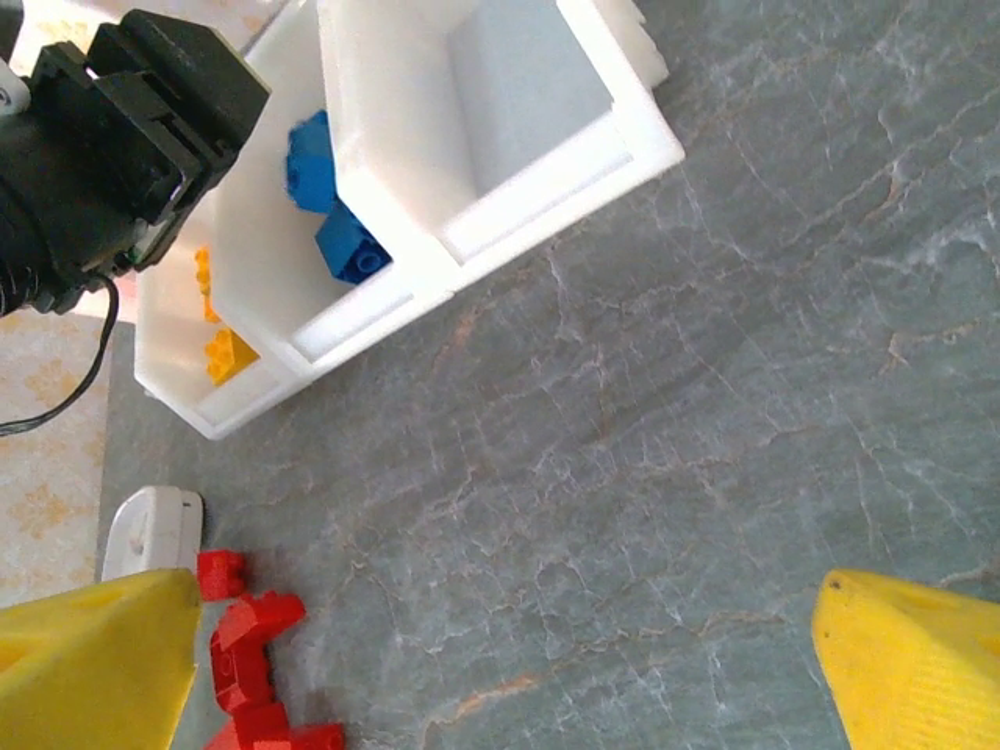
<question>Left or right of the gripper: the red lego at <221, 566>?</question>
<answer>left</answer>
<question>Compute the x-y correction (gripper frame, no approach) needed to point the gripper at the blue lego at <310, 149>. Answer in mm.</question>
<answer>left: 110, up: 35</answer>
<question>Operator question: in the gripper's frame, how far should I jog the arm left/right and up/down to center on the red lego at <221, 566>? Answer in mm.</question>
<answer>left: 189, down: 220</answer>
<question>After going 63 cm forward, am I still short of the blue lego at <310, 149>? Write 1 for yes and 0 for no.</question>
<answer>0</answer>
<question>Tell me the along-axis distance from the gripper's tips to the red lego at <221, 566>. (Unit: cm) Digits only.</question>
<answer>23.6</answer>
